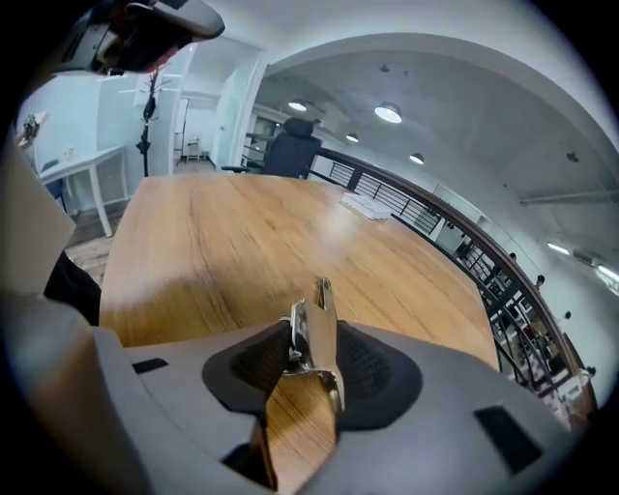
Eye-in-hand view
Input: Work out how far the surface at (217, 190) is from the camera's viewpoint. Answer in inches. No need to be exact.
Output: 13 inches
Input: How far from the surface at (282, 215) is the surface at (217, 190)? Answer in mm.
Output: 198 millimetres
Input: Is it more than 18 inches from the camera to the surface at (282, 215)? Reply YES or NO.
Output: NO
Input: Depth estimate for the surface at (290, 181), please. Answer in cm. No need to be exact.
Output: 62 centimetres
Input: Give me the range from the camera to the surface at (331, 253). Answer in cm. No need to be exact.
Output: 27 centimetres
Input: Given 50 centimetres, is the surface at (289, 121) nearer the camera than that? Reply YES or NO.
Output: NO
